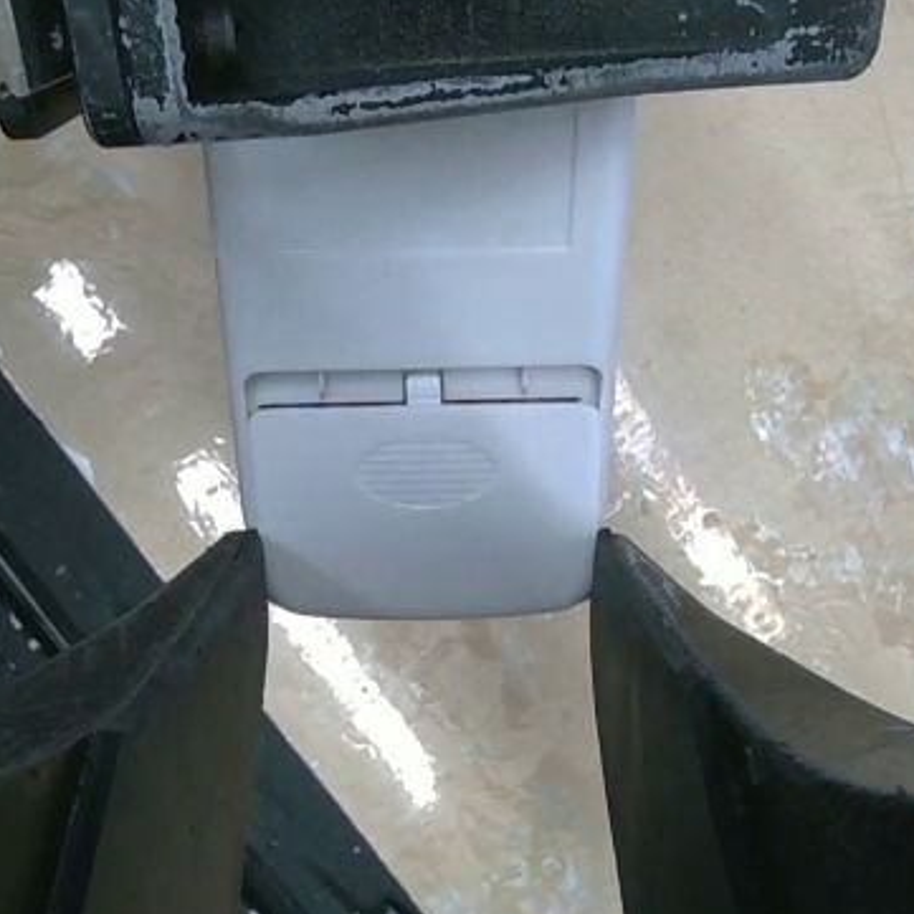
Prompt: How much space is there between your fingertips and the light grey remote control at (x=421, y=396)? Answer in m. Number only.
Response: 0.028

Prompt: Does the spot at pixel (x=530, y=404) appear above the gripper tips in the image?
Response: yes

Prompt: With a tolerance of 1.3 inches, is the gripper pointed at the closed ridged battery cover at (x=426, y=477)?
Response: yes

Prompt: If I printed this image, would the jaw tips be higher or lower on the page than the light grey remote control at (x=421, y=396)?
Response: lower

